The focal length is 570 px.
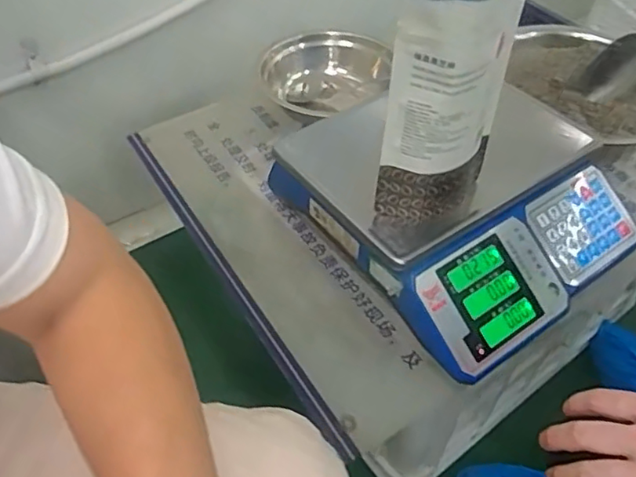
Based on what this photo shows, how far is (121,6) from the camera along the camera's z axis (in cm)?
108.6

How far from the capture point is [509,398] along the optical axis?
0.896 meters

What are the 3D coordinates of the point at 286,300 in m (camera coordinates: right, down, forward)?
(-0.038, 0.073, 0.680)

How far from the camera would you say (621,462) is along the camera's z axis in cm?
41.3

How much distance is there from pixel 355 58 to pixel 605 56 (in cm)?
35.4

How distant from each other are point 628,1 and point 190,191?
122.5 centimetres

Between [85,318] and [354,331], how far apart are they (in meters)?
0.403

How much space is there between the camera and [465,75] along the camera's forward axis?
44.2 cm

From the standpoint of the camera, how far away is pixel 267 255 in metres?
0.710

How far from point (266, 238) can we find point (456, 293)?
0.257 meters

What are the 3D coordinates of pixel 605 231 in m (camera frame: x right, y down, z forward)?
(0.316, -0.009, 0.650)

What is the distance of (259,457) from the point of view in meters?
0.356

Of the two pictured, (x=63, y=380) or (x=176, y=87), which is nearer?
(x=63, y=380)

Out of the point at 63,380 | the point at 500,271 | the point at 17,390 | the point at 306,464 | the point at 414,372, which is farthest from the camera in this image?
the point at 414,372

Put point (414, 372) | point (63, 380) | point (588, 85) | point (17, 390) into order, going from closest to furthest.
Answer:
point (63, 380) < point (17, 390) < point (414, 372) < point (588, 85)

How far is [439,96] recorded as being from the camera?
0.460 meters

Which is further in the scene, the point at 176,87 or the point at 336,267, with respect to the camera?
the point at 176,87

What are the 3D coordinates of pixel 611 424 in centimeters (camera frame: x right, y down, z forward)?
(21.1, 13.4, 42.9)

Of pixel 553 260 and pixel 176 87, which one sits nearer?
pixel 553 260

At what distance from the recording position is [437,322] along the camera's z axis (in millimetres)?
550

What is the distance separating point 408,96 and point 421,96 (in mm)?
12

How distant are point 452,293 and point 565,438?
0.160 m

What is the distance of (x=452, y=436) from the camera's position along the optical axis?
0.830 meters
